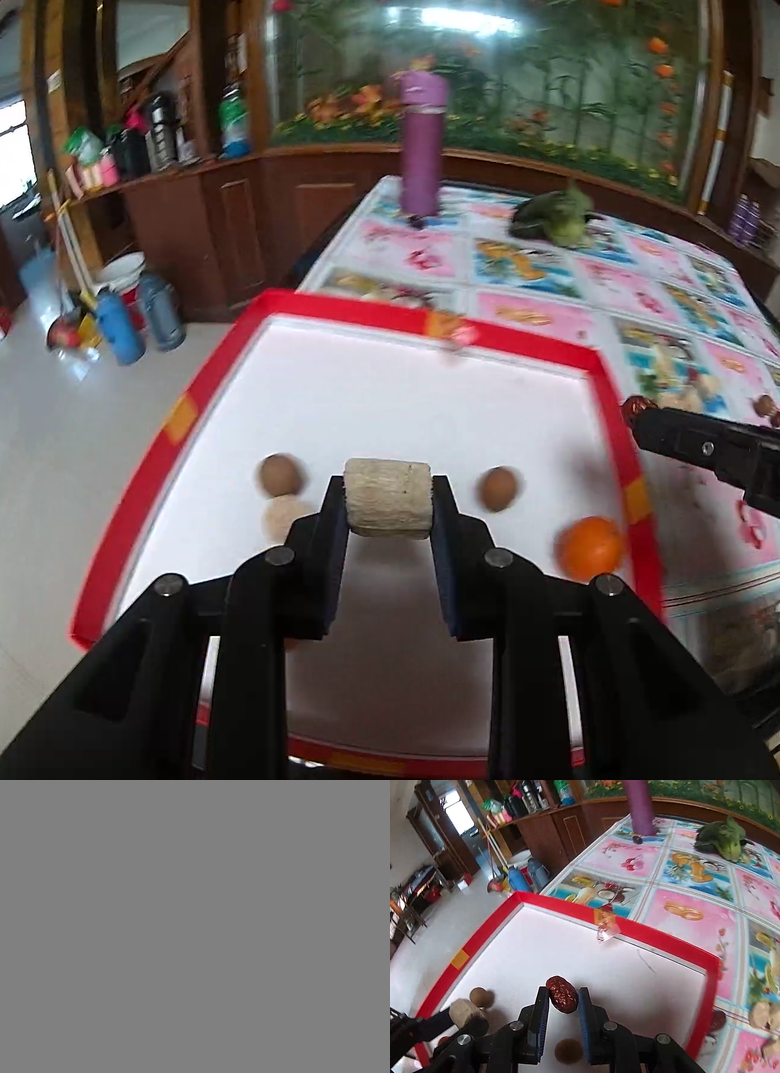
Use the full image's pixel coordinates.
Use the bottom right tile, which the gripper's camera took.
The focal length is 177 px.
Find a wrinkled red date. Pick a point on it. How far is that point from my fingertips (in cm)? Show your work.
Where the fingertips would meet: pixel (564, 995), depth ≈ 12.9 cm
Wrinkled red date: pixel (561, 995), depth ≈ 11.9 cm
Ahead = object depth − fingertip depth = 11.9 − 12.9 = -1.0 cm
Right of the fingertips ≈ -0.2 cm
Down from the fingertips ≈ -0.3 cm
Straight-line distance = √(ahead² + right² + down²) = √((-1.0)² + (-0.2)² + (-0.3)²) = 1.1 cm
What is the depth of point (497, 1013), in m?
0.163
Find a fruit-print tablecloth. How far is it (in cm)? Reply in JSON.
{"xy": [694, 890], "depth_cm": 19.0}
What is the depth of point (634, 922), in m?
0.150
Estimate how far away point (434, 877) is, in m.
2.623
